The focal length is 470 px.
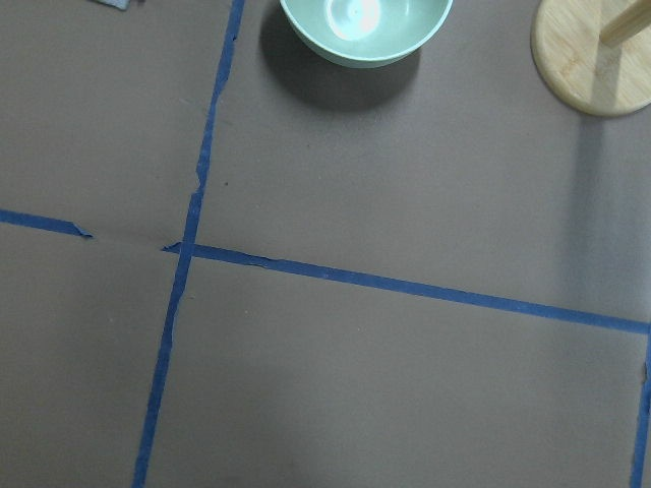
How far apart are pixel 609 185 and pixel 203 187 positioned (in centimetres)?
34.6

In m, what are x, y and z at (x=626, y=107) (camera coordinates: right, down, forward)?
(0.259, -0.117, 0.405)

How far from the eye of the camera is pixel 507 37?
408mm

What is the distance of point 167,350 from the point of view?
0.370 m

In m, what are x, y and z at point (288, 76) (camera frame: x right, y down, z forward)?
(-0.032, -0.138, 0.390)

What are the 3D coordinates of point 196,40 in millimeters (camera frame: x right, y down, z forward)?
(-106, -166, 385)

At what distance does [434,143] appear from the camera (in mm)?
397

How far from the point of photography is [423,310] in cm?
38.8

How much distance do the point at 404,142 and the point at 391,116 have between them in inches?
0.98

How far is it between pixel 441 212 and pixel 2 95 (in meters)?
0.366

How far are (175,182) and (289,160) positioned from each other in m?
0.093

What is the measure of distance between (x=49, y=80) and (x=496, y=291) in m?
0.402

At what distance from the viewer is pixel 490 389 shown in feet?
1.275

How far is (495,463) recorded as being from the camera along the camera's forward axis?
1.265 ft

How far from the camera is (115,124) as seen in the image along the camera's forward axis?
376 mm

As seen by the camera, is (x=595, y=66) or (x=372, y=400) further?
(x=595, y=66)

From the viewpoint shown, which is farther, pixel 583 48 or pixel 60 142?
pixel 583 48

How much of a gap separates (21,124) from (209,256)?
18.0 centimetres

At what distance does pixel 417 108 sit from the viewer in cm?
39.8

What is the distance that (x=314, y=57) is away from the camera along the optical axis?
39.3 centimetres
